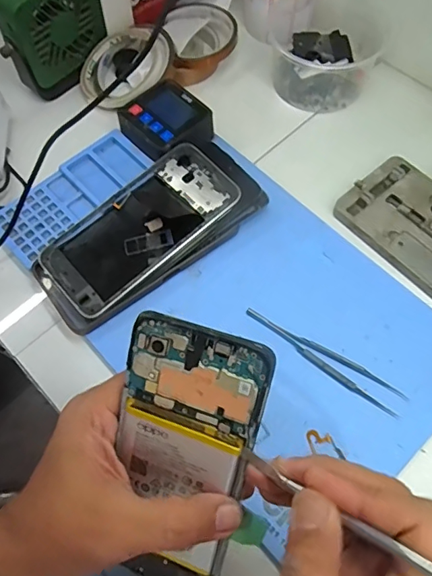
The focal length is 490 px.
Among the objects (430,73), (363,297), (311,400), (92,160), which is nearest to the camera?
(311,400)

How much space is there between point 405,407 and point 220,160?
24.9 cm

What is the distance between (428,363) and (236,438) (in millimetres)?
203

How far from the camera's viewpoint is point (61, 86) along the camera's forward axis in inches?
19.80

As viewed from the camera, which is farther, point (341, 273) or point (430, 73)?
point (430, 73)

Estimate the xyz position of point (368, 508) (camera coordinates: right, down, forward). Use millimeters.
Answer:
(60, 87, 194)

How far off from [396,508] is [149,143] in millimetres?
350

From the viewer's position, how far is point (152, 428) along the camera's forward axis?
25.4cm

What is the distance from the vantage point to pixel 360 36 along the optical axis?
0.53 meters

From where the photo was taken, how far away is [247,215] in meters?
0.42

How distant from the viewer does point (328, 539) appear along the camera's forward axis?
0.19 meters

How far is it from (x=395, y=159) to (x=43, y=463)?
39.2 centimetres

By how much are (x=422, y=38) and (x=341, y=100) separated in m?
0.09

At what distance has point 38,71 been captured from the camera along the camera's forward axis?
473mm

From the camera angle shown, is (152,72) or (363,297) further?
(152,72)

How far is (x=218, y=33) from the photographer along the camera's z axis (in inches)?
20.56

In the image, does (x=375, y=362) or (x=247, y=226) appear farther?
(x=247, y=226)

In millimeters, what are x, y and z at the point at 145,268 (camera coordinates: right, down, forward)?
(-57, -16, 391)

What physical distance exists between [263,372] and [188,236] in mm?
191

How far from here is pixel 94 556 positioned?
0.22 meters

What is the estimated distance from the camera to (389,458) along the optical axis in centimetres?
34.5

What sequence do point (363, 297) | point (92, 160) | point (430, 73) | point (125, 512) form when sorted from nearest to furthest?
point (125, 512) < point (363, 297) < point (92, 160) < point (430, 73)

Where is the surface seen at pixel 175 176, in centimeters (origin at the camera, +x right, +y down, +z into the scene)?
(-3.5, -9.5, 41.5)
